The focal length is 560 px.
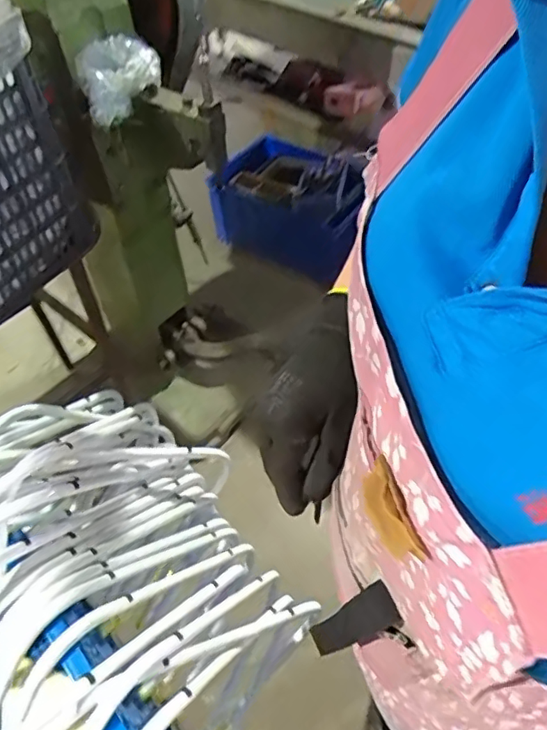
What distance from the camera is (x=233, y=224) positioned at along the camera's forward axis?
224.5cm

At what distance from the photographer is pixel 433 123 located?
0.798 feet

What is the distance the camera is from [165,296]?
5.245 ft

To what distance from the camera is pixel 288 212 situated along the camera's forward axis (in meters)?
2.232

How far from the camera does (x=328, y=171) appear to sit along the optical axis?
6.437 feet

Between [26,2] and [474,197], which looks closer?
[474,197]

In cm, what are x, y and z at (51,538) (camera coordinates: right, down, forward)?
(-28.8, 22.6, 72.7)

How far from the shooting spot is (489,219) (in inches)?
8.49

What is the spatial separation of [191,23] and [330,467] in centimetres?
117.6

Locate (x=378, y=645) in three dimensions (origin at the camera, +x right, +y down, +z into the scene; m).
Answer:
(0.094, 0.252, 0.503)

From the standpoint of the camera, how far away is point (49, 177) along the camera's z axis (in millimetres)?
993

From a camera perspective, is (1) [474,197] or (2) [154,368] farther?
(2) [154,368]

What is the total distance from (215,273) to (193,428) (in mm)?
813

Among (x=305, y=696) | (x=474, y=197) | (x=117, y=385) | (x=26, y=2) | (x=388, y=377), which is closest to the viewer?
(x=474, y=197)

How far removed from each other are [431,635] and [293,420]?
0.164 metres

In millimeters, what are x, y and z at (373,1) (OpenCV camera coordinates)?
(226, -821, 1266)

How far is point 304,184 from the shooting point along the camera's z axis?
1.936 m

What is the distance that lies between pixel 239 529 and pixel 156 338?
769mm

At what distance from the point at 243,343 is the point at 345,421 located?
1.360m

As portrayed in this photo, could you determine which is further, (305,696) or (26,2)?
(305,696)

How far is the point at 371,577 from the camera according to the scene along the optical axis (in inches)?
17.67

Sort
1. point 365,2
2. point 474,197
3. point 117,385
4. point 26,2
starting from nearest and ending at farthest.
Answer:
point 474,197 < point 26,2 < point 365,2 < point 117,385

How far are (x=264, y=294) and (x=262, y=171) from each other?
0.494 meters
